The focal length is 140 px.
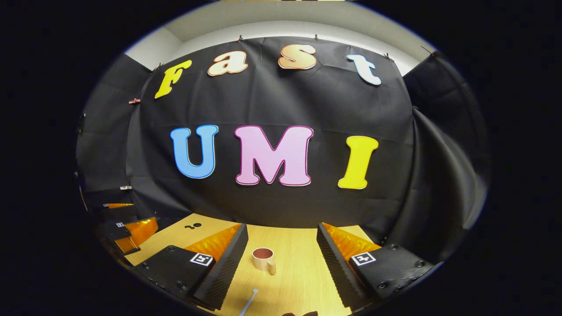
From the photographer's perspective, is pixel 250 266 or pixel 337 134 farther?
pixel 337 134

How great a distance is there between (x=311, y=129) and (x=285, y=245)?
2.048 feet

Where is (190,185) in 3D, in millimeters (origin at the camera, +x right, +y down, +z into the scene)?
(-528, 155, 681)

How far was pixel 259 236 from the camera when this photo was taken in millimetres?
628

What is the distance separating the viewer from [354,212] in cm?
65.9

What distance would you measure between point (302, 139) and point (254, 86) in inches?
14.75

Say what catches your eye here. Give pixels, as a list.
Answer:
- pale cup (263, 259)
- white toothbrush (248, 303)
- desktop (303, 281)

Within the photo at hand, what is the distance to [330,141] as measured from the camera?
1.997 feet

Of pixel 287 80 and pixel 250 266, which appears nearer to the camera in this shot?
pixel 250 266

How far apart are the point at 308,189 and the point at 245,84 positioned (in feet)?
2.146

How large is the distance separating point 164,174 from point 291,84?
0.961m

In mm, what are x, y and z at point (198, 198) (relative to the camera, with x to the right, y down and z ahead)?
(-500, 250, 713)

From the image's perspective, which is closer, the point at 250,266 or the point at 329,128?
the point at 250,266

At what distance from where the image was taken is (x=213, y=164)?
0.639 m

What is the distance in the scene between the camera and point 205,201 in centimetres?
72.2

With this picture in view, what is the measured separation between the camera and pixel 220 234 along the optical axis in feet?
0.361

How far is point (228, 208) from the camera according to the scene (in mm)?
716

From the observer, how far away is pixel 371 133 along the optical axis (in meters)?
0.583
